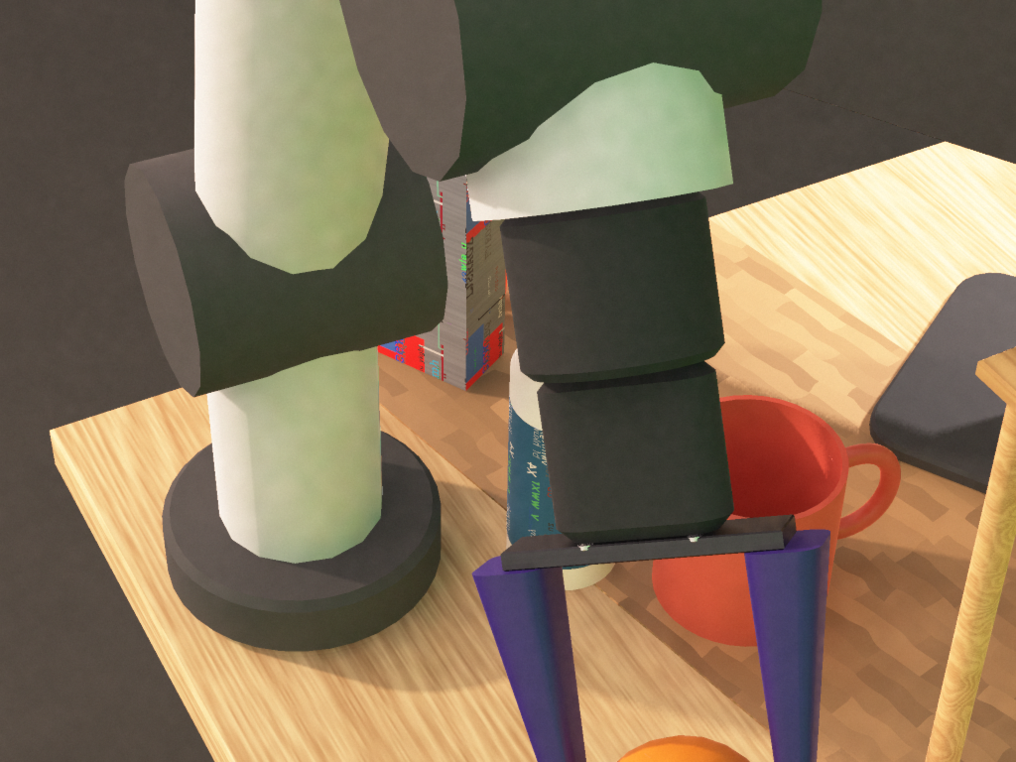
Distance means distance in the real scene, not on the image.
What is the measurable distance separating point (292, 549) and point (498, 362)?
0.21 meters

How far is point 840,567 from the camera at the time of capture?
3.497 feet

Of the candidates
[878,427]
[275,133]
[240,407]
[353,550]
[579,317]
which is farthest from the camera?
[878,427]

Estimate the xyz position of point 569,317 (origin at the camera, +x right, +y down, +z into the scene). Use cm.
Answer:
(1.8, -1.8, 62.1)

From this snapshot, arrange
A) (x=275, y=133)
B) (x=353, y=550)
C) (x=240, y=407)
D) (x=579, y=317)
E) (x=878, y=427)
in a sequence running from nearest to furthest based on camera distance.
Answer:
1. (x=579, y=317)
2. (x=275, y=133)
3. (x=240, y=407)
4. (x=353, y=550)
5. (x=878, y=427)

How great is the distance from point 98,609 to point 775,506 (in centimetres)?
107.1

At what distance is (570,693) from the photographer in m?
0.67

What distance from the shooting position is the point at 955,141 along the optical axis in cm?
108.7

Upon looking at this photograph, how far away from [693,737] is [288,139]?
0.29m

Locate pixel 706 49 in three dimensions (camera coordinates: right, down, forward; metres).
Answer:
(0.056, -0.094, 0.610)

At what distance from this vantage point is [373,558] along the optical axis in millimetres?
1019

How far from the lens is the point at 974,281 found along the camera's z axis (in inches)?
48.08

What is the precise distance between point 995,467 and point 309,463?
0.33 m

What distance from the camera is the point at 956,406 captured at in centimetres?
114.2

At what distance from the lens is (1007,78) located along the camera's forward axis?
105.0 centimetres

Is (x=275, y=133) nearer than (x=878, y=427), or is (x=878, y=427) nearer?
(x=275, y=133)

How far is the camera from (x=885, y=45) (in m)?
1.07

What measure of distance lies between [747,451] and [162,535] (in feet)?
0.97

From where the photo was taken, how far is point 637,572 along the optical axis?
3.480 ft

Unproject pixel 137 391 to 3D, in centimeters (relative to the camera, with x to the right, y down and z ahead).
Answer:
(-38.5, 1.1, 222.9)

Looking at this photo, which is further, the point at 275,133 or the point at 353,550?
the point at 353,550

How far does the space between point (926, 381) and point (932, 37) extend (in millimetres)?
196

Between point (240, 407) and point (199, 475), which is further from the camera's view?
point (199, 475)
